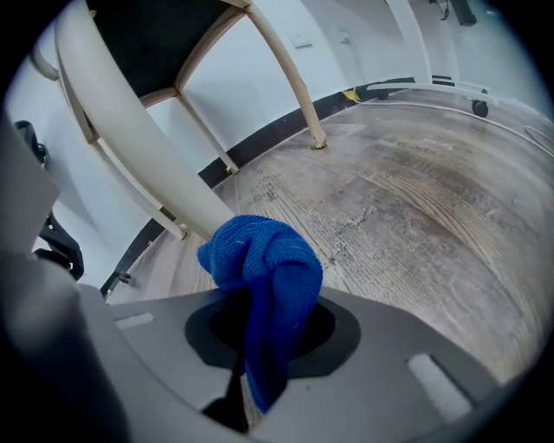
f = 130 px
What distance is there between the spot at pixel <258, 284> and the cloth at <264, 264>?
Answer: 14 millimetres
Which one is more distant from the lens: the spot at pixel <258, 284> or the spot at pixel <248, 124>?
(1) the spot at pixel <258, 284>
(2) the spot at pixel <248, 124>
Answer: 2
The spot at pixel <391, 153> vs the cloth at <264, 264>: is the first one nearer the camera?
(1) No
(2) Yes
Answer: 1
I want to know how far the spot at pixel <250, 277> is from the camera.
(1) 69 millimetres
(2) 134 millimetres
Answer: 1
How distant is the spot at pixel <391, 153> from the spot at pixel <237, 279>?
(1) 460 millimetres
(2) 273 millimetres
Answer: 2
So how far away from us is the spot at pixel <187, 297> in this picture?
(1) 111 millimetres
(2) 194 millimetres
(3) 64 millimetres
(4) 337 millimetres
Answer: 3
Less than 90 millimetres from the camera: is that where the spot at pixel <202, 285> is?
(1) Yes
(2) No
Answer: 2
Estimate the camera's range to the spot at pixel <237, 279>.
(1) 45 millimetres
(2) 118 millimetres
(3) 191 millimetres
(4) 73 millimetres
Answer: 4
